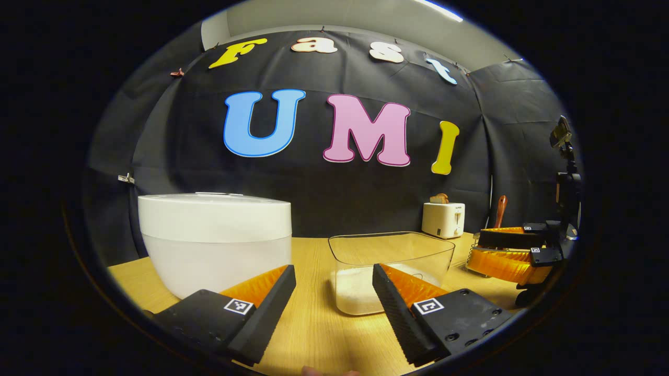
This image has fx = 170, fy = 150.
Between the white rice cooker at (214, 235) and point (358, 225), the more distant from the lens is point (358, 225).
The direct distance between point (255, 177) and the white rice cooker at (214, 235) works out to 465 millimetres.
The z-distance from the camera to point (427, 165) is 665 millimetres.
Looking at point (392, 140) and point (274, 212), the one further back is point (392, 140).
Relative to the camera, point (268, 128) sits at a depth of 538 millimetres.
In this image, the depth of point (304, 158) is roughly 588 millimetres.
